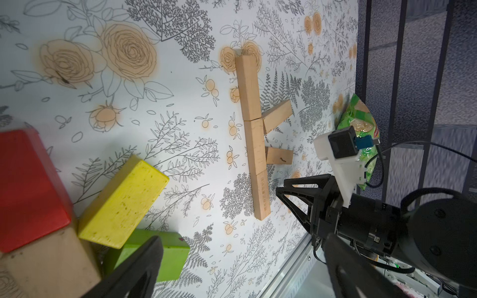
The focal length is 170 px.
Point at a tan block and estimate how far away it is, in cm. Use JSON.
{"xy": [246, 64], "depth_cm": 20.7}
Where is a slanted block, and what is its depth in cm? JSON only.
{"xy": [45, 215], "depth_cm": 9.8}
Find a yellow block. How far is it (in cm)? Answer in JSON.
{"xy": [111, 217], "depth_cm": 11.9}
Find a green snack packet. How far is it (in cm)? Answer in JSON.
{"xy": [356, 117], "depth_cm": 43.7}
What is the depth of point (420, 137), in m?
0.54
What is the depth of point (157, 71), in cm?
15.5
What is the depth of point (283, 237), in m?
0.34
